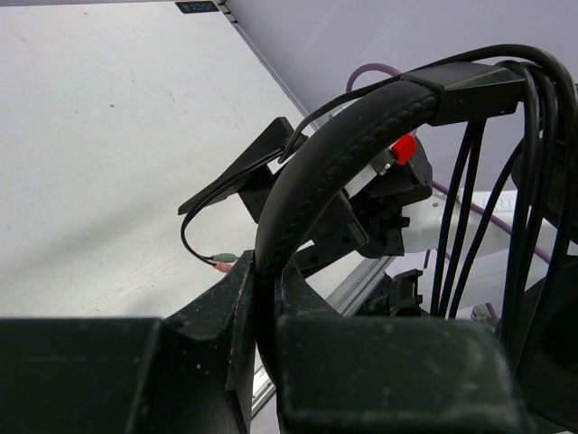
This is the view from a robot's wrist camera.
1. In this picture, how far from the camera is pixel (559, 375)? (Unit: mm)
Approximately 145 millimeters.
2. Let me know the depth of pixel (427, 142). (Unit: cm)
Approximately 75.1 centimeters.
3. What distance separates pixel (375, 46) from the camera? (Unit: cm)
Approximately 72.9 centimeters.
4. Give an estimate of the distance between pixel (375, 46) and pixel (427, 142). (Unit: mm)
Approximately 227 millimeters.
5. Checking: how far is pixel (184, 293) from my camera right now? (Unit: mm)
Approximately 517 millimeters.
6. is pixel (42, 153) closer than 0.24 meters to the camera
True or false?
False.
